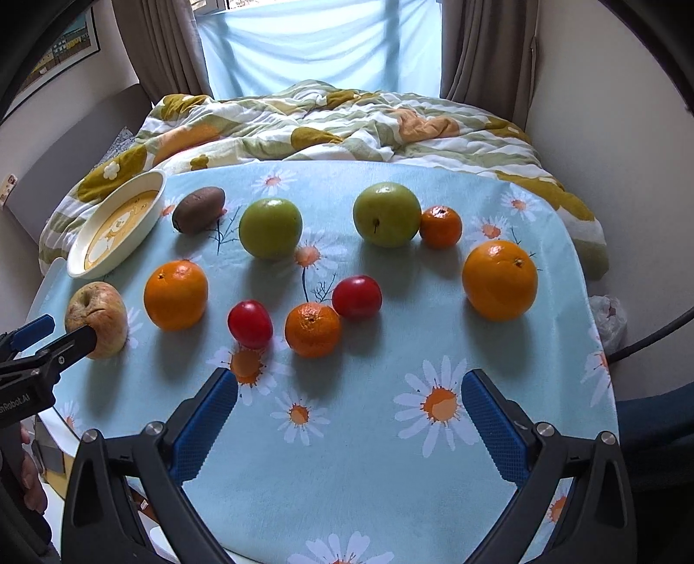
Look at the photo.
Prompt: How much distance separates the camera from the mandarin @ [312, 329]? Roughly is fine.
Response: About 153 mm

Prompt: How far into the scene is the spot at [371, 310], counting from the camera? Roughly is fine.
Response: About 171 mm

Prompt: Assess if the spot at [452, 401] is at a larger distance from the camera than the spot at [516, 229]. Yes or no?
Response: No

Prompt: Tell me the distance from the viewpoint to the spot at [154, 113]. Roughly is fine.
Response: About 719 mm

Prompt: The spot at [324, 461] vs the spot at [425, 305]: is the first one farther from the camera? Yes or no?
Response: No

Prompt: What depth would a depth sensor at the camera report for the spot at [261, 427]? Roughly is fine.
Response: About 149 mm

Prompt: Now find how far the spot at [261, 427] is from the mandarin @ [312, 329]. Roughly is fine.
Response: About 73 mm

